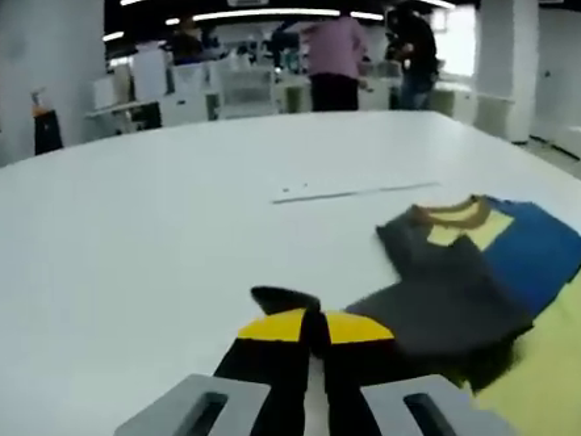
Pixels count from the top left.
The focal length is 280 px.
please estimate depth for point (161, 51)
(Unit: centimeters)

About 178.8 cm

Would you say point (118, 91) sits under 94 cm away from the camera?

No

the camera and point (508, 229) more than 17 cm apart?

Yes

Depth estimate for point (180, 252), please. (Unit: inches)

About 12.1 in

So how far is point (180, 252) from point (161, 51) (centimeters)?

About 221.7 cm

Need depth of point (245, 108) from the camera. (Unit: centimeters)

About 208.5 cm

